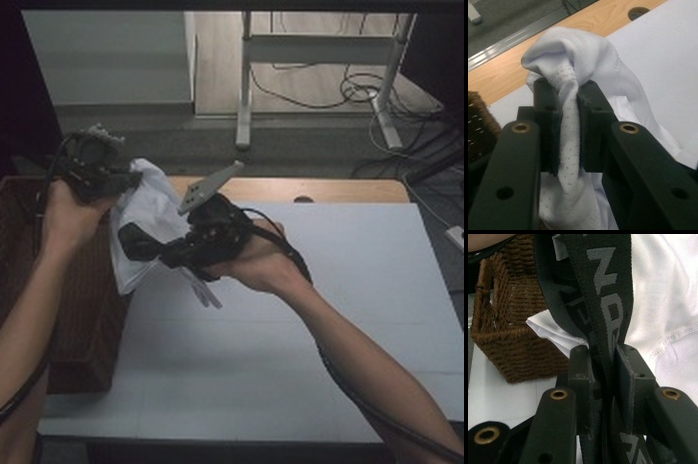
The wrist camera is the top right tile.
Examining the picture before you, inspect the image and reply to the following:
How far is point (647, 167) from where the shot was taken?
64mm

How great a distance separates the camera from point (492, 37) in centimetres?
125.3

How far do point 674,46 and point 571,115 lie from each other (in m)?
0.367

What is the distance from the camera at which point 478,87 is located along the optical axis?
37.1 centimetres

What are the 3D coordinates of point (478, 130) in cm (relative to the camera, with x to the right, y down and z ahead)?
(-11.9, 1.8, 24.0)

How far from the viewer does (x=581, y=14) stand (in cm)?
46.3

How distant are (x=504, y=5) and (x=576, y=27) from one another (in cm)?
118.3

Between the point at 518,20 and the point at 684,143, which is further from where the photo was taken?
the point at 518,20

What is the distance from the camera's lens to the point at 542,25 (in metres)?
1.311

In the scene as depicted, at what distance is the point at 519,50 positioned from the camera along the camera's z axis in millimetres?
414

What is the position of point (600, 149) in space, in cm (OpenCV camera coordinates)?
(0.6, 1.4, 8.9)

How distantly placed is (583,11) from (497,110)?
28.2 centimetres

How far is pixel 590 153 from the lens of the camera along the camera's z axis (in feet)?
0.289

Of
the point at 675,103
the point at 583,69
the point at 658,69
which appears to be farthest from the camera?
the point at 658,69

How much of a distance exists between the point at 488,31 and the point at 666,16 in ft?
3.782

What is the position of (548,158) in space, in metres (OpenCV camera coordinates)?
(-0.014, 0.017, 0.086)

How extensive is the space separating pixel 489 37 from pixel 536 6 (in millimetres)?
366

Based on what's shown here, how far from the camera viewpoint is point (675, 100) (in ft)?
1.144

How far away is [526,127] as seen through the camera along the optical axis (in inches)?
3.04

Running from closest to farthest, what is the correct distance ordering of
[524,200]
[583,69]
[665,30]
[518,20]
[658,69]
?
[524,200]
[583,69]
[658,69]
[665,30]
[518,20]

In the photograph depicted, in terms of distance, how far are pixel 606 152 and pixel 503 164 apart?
4.0 centimetres

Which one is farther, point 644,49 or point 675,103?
point 644,49
